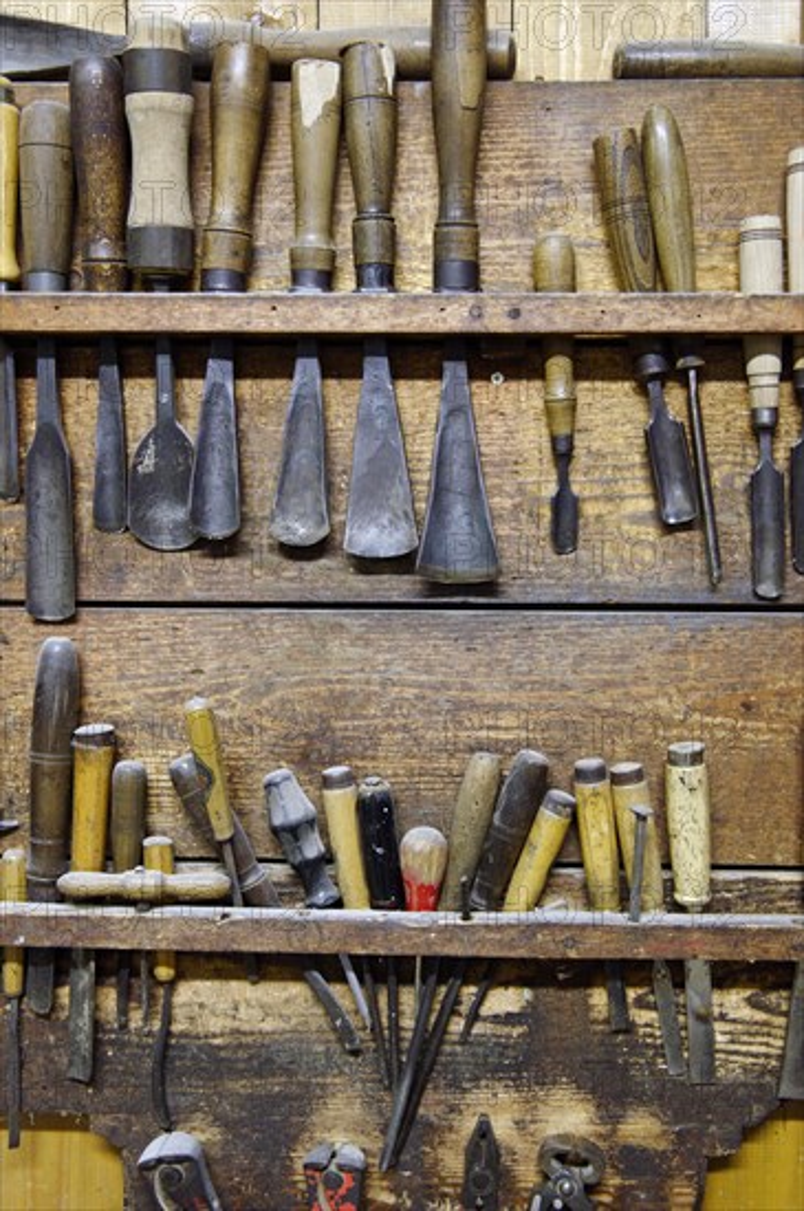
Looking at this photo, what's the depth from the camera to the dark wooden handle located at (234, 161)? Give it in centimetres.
About 109.1 cm from the camera.
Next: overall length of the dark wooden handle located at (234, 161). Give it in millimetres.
Around 145 mm, longest side.
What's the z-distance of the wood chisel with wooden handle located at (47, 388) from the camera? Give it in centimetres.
About 110.2 cm.
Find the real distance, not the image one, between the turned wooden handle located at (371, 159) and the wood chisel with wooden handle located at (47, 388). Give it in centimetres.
Looks like 23.4 cm.
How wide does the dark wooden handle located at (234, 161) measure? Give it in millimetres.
27 mm
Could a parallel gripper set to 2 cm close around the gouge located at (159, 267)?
Nope
